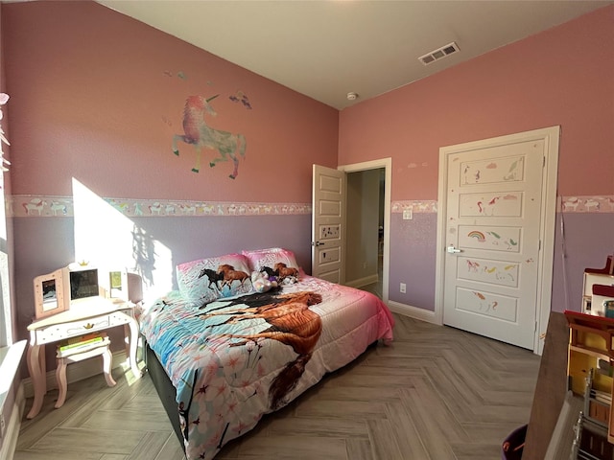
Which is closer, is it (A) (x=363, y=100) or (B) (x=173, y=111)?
(B) (x=173, y=111)

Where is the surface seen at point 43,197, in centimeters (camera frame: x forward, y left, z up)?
(185, 193, 24)

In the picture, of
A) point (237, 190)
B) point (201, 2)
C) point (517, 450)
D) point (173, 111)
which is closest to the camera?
point (517, 450)

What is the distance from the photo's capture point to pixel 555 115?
2.21 metres

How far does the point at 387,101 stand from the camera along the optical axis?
338 centimetres

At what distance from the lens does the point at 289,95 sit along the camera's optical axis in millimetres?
3334

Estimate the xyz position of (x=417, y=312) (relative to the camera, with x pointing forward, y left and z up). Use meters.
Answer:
(3.18, -1.40, -1.05)

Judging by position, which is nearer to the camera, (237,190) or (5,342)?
(5,342)

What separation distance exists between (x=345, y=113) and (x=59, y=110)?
10.9ft

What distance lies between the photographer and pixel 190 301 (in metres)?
2.16

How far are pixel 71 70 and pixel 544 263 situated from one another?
4267 mm

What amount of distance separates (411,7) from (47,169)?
120 inches

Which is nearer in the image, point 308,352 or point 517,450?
point 517,450

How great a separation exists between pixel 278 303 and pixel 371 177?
3333 millimetres

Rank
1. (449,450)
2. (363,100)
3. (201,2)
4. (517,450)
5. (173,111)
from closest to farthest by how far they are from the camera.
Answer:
(517,450), (449,450), (201,2), (173,111), (363,100)

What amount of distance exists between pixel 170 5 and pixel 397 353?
3.59 meters

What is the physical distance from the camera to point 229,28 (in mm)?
2254

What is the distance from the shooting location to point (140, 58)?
2.21 meters

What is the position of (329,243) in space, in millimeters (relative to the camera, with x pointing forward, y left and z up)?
(3674, -329, -203)

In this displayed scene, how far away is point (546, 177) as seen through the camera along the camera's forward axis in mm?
2273

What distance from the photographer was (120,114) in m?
2.13

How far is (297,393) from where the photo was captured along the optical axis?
1.75m

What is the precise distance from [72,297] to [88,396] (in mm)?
742
